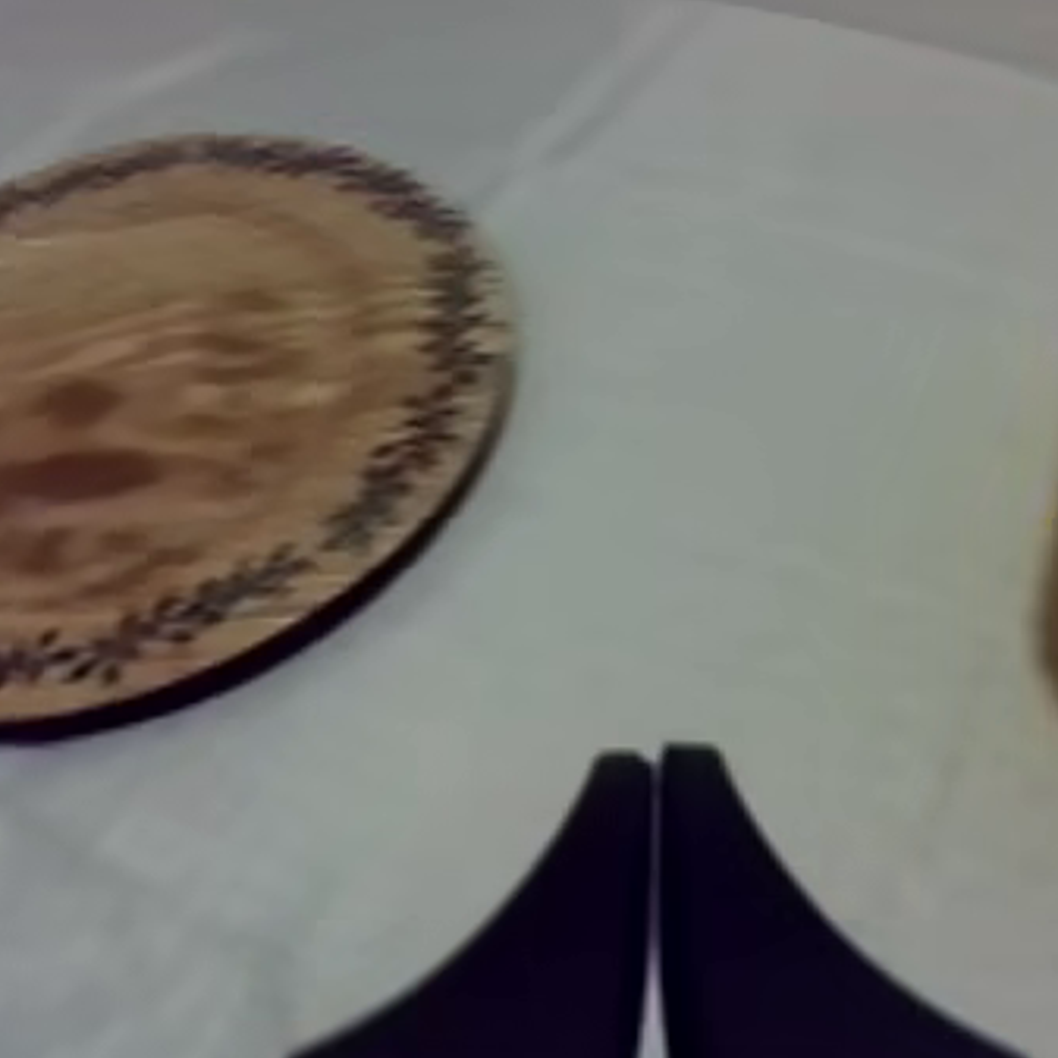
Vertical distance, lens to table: 26 cm
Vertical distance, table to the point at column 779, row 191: 0 cm
